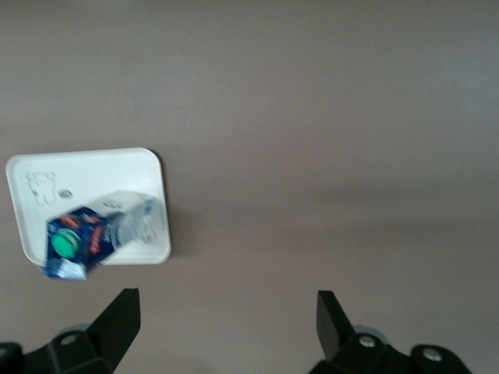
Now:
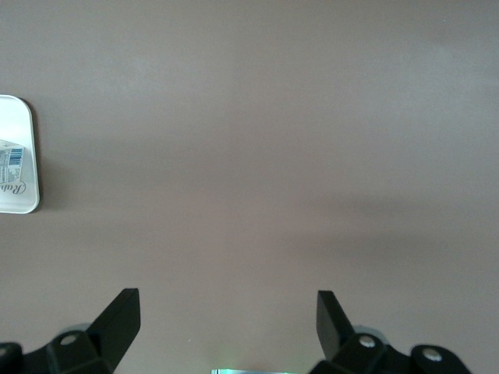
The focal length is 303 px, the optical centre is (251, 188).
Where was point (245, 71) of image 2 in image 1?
[379, 91]
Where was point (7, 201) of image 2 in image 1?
[141, 252]
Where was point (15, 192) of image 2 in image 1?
[147, 242]
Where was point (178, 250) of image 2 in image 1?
[315, 287]
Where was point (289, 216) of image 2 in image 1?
[438, 240]
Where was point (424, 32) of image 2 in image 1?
out of view
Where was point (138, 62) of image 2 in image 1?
[264, 98]
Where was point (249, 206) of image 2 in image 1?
[391, 234]
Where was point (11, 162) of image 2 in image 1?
[145, 213]
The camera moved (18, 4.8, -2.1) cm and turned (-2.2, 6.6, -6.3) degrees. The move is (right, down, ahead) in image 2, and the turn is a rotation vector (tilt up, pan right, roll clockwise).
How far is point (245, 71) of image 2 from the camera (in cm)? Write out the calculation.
Same point in image 1: (379, 91)
Lens distortion: small
Without the rotation = (379, 91) rotated by (2.2, -6.6, 6.3) degrees = (351, 95)
Parallax in x = 351 - 245 = 106 px
Pixels from centre = 351 - 251 = 100 px
Depth = (focal length * move right - pixels from centre * move ahead) / parallax = (303 * 18 - 100 * (-2.1)) / 106 = (5454 - (-210)) / 106 = 5664 / 106 = 53.4 cm
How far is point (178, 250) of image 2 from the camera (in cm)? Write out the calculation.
Same point in image 1: (315, 287)
Lens distortion: small
Without the rotation = (315, 287) rotated by (2.2, -6.6, 6.3) degrees = (269, 277)
Parallax in x = 269 - 178 = 91 px
Pixels from centre = 269 - 251 = 18 px
Depth = (focal length * move right - pixels from centre * move ahead) / parallax = (303 * 18 - 18 * (-2.1)) / 91 = (5454 - (-37.8)) / 91 = 5491.8 / 91 = 60.3 cm
